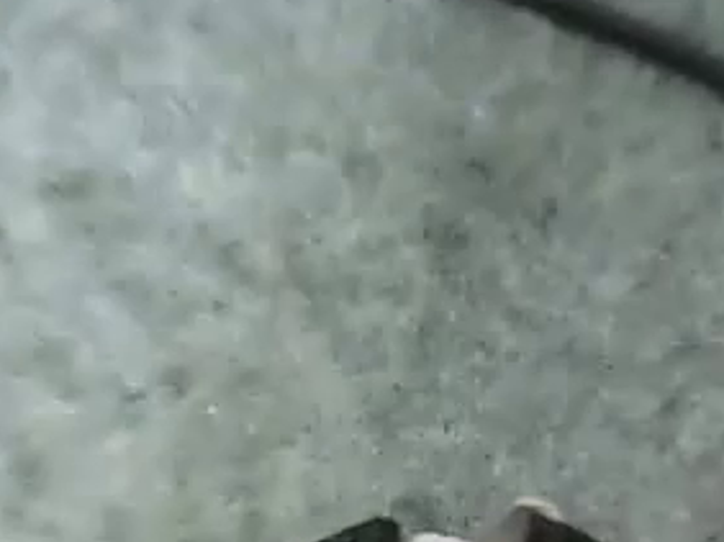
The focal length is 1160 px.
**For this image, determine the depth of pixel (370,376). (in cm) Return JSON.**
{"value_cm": 14.3}

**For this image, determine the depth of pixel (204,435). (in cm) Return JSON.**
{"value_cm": 14.7}

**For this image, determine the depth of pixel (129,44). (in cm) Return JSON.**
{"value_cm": 14.1}

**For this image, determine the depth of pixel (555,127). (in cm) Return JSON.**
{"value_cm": 13.6}

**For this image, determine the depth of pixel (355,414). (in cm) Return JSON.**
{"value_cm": 14.4}

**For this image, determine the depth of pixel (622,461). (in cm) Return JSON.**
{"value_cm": 14.1}

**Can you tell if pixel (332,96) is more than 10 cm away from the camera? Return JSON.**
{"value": true}

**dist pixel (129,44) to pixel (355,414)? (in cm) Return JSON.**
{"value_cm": 5.1}

